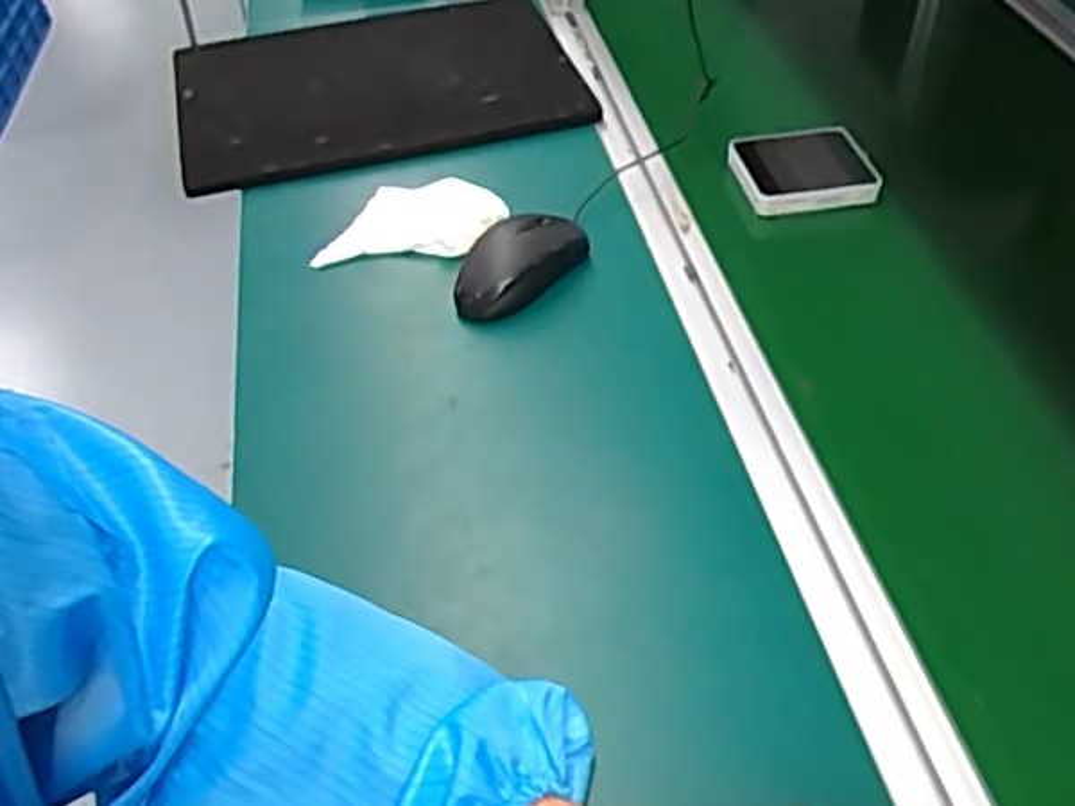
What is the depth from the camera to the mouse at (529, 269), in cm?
70.1
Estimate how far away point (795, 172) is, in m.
0.776
